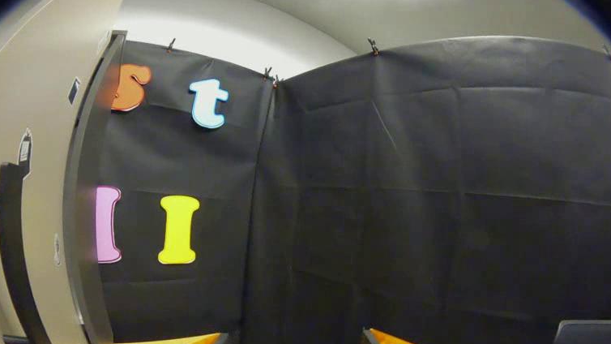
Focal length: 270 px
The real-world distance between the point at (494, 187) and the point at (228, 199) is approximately 1.01 m.
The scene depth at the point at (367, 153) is 0.85 m.
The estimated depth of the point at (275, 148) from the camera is 1.18 m.
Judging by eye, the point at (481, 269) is 0.53 m from the camera.
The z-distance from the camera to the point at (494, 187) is 0.57 m.
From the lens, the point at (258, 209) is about 1.15 m away.
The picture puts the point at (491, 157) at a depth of 0.59 m.
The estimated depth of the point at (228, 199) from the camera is 1.10 m.
